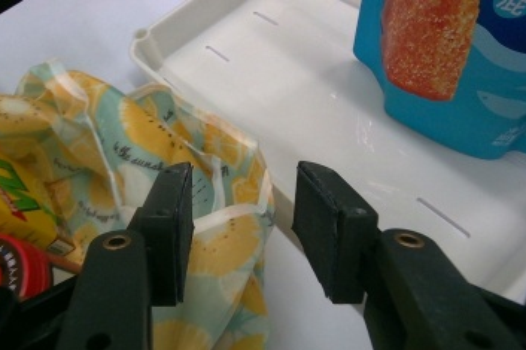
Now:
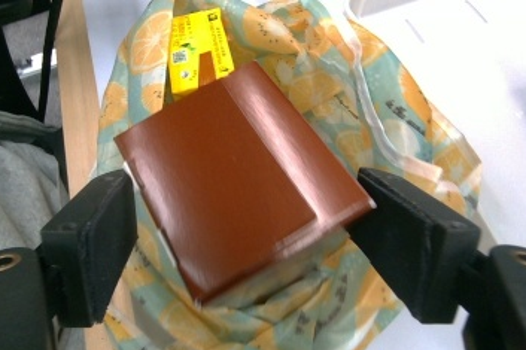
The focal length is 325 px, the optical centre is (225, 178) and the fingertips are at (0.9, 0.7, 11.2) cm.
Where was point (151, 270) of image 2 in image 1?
out of view
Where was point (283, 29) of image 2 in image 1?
[24, 104]
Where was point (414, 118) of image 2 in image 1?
[142, 154]
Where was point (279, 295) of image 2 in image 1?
out of view
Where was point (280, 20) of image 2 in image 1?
[23, 96]
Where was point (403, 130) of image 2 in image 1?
[128, 173]
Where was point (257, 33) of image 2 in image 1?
out of view
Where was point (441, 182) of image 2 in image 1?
[220, 211]
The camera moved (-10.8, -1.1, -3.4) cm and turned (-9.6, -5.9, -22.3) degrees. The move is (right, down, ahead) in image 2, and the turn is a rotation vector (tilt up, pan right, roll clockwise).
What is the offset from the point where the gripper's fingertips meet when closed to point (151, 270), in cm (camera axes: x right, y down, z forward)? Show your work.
Match in image 1: out of view, so can't triangulate
Depth ≈ 17.2 cm
Right of the camera = (x − centre x) × depth ÷ focal length = (151 − 225) × 17.2 ÷ 325 = -3.9 cm
Down from the camera = (y − centre y) × depth ÷ focal length = (270 − 178) × 17.2 ÷ 325 = 4.9 cm
Offset = (right, down, depth) − fingertips = (-3.9, 4.9, 17.2) − (0.9, 0.7, 11.2) = (-4.8, 4.2, 6.0) cm
Would the fingertips close on that exact spot? no
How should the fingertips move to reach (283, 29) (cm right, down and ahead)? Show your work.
Match in image 1: (24, 104)
Lens distortion: small
Corrected for the turn = (24, 104) rotated by (9.6, 5.9, 22.3) degrees = (108, -17)
Shift in x = 108 − 283 = -175 px
Pixels from centre = 108 − 225 = -117 px
Depth = (focal length × move right − pixels from centre × move ahead) ÷ shift = (325 × (-10.8) − (-117) × (-3.4)) ÷ (-175) = (-3510 − 397.8) ÷ (-175) = -3907.8 ÷ (-175) = 22.3 cm
Right of the camera = (x − centre x) × depth ÷ focal length = (283 − 225) × 22.3 ÷ 325 = 4.0 cm
Down from the camera = (y − centre y) × depth ÷ focal length = (29 − 178) × 22.3 ÷ 325 = -10.2 cm
Offset = (right, down, depth) − fingertips = (4.0, -10.2, 22.3) − (0.9, 0.7, 11.2) = (3.1, -10.9, 11.1) cm
Would the fingertips close on that exact spot? no
